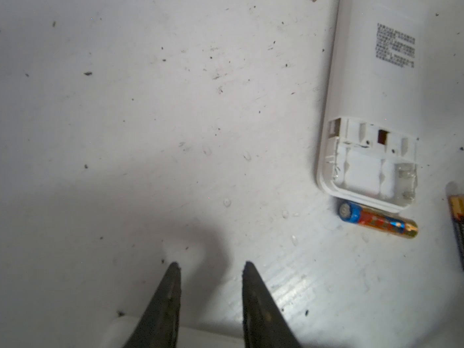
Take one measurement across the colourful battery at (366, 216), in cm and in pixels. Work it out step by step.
Physical size ≈ 4.4 cm
Edge pixels: (339, 208), (417, 233)
Size in pixels = sqrt((417 - 339)^2 + (233 - 208)^2) = 82 px
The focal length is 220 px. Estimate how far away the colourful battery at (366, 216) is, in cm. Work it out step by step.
Depth = focal length * physical size / size in pixels = 220 * 4.4 / 82 = 11.8 cm
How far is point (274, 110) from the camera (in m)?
0.119
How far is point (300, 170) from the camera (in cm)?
11.8
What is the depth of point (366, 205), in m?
0.119
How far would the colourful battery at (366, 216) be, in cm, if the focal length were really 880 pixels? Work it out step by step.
Depth = focal length * physical size / size in pixels = 880 * 4.4 / 82 = 47.2 cm
